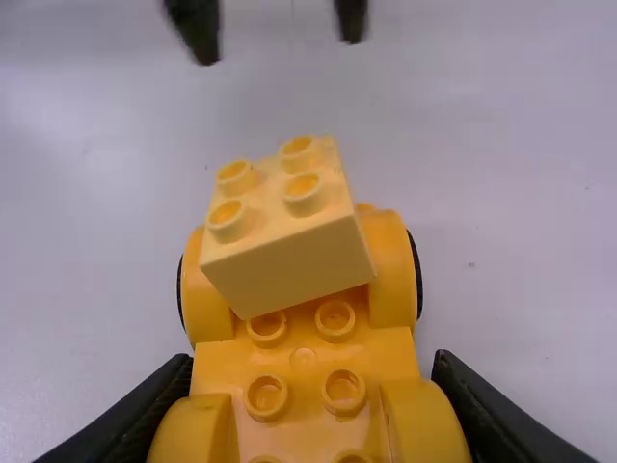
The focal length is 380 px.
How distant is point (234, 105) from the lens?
0.19m

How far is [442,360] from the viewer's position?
87 millimetres

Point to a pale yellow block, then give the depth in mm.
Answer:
(289, 253), 75 mm

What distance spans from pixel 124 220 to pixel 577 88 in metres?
0.21

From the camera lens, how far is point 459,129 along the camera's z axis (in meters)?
0.16

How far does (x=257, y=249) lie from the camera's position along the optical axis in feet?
0.24

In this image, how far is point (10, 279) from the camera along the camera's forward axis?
13.5 centimetres

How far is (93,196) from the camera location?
0.16 metres

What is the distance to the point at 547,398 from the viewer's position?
3.77 inches

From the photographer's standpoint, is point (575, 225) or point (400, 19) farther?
point (400, 19)

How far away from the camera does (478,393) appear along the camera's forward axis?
0.232 ft

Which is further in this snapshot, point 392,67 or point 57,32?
point 57,32

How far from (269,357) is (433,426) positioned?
0.129ft

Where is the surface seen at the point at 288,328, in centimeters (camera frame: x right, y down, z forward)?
(-0.5, 2.2, 9.0)

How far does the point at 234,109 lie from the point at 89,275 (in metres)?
0.10

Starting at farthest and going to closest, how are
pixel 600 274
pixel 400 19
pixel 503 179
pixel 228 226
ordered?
pixel 400 19 > pixel 503 179 > pixel 600 274 > pixel 228 226

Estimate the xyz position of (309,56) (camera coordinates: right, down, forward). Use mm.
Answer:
(0, -100, 210)

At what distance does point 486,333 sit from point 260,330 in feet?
0.21
